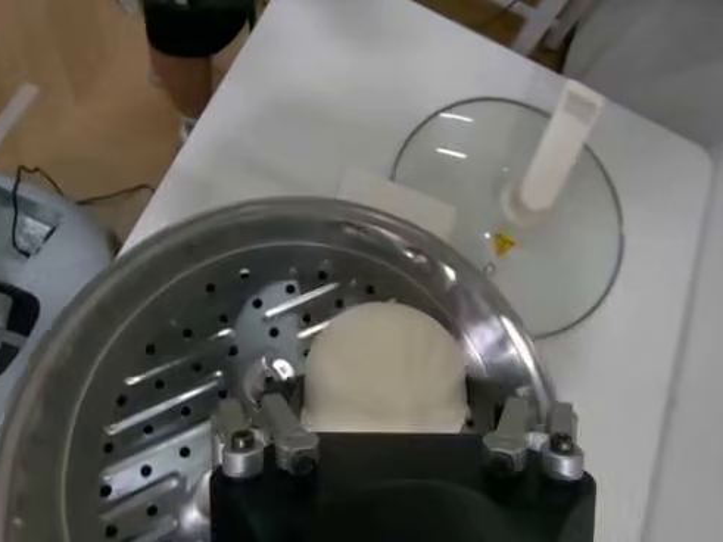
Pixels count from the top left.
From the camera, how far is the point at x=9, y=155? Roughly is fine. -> about 124 centimetres
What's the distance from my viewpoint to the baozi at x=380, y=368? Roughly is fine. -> about 20 centimetres
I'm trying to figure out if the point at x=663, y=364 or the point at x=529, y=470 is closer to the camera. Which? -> the point at x=529, y=470
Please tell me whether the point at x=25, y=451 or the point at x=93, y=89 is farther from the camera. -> the point at x=93, y=89
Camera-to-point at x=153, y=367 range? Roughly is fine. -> about 31 centimetres
